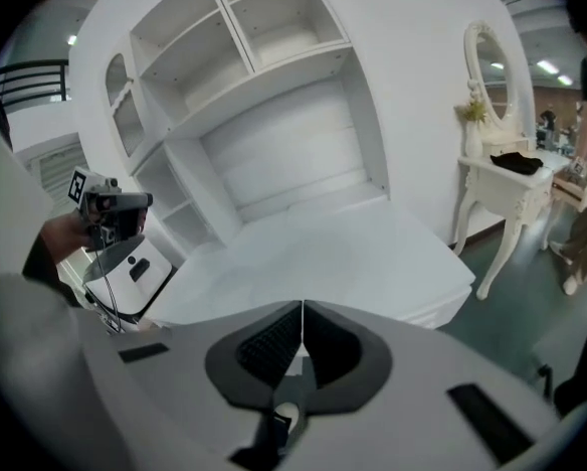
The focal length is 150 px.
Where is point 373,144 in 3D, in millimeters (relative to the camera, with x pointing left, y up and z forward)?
(-274, 314, 433)

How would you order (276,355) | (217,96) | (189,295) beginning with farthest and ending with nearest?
(189,295) → (217,96) → (276,355)

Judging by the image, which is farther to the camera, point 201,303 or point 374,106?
point 201,303

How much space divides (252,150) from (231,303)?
2.043 feet

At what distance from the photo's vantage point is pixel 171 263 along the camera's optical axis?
3.730 feet

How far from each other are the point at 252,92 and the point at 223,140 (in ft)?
0.969

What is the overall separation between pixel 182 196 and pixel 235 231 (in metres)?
0.387

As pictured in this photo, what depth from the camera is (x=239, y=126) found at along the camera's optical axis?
0.569 m

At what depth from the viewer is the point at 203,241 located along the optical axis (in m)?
0.829

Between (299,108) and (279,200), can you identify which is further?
(279,200)

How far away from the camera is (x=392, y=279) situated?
0.261m

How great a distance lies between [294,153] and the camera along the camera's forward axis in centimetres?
62.6

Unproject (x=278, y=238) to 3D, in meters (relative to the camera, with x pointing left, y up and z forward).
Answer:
(0.054, -0.009, 0.560)

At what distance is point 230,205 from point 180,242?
0.326m

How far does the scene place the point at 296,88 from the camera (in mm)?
464

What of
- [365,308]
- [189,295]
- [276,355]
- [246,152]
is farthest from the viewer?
[246,152]

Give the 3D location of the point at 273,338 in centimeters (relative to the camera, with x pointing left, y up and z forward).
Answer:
(1.1, -5.6, 7.4)

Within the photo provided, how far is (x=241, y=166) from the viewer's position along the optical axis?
67.5 centimetres

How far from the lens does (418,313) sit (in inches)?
7.80

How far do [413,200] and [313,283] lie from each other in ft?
2.535

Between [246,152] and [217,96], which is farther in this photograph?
[246,152]

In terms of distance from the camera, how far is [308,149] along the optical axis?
61.0cm

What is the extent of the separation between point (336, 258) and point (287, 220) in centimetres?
29.7
